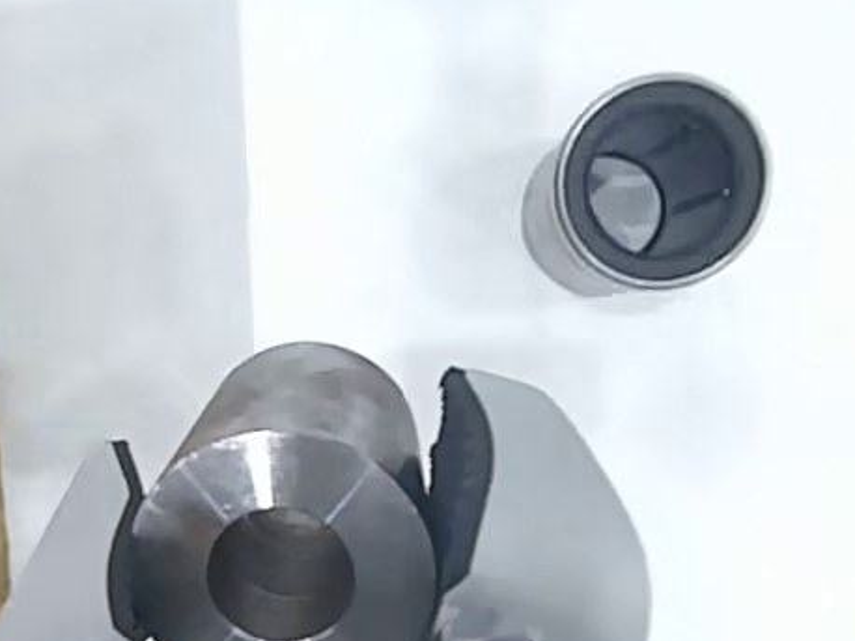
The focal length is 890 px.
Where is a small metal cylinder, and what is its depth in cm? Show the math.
Location: (280, 539)
Endpoints: (136, 548), (419, 508)
Size in pixels = √((419 − 136)² + (548 − 508)²) = 286 px
True size ≈ 3.4 cm
Distance = focal length × true size / size in pixels = 890 × 3.4 / 286 = 10.6 cm
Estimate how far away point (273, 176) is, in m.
0.300
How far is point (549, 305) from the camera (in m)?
0.291
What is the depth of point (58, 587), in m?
0.101
